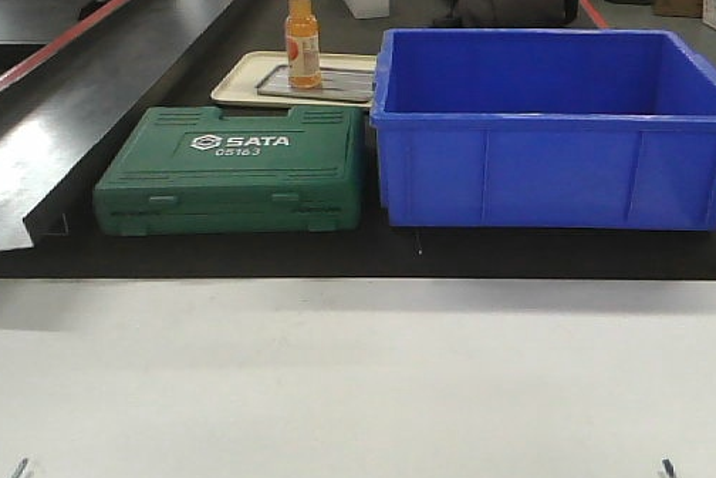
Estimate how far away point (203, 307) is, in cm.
87.3
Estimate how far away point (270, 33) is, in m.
1.687
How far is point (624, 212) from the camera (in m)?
0.925
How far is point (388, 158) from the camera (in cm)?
90.2
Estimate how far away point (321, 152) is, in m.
0.990
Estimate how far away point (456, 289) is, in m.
0.900
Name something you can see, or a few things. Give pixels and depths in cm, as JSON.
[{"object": "orange juice bottle", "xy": [301, 37], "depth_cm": 132.2}, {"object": "beige plastic tray", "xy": [242, 86], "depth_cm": 138.0}, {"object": "grey metal tray", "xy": [355, 86], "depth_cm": 138.4}, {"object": "large blue plastic bin", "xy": [493, 130], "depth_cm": 86.4}, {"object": "green SATA tool case", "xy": [168, 171], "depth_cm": 94.5}]
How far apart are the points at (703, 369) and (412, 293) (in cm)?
35.0
